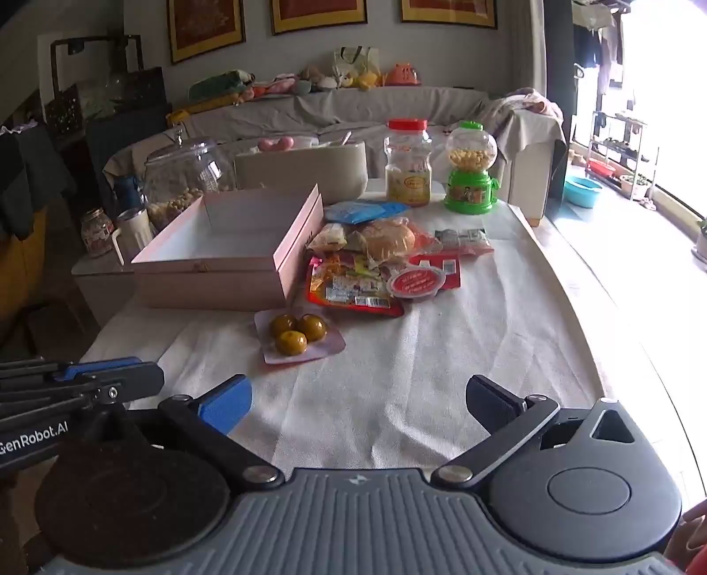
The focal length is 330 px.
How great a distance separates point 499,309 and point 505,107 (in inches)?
61.82

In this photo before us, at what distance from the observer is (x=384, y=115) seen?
6.313 ft

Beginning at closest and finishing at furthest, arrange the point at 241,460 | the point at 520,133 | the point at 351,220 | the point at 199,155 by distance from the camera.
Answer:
1. the point at 241,460
2. the point at 351,220
3. the point at 199,155
4. the point at 520,133

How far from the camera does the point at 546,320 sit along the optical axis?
0.298 meters

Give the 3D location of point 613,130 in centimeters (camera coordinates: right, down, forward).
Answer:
(272.8, -180.7, 235.2)

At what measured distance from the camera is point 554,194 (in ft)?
6.591

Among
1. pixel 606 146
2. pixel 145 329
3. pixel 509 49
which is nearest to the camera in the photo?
pixel 145 329

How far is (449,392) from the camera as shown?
0.801 feet

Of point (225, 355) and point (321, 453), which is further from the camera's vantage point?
point (225, 355)

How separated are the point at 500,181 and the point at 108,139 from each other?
2.435 m

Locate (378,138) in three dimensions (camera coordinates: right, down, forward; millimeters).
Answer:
(109, -855, 1590)

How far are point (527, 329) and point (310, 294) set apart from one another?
21.6 centimetres

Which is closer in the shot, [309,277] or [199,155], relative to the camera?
[309,277]

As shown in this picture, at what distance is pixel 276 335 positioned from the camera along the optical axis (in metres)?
0.300

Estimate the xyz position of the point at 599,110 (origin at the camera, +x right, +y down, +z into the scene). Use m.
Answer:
(2.598, -2.043, 2.375)

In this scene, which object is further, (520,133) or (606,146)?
(606,146)

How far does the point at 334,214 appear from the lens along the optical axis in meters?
0.462

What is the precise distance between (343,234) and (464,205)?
23.7cm

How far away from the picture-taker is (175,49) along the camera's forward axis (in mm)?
1800

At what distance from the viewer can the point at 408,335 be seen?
29.9 centimetres

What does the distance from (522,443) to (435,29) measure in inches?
100.10

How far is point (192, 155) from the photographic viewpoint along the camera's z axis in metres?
0.727

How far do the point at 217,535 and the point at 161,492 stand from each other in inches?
0.62
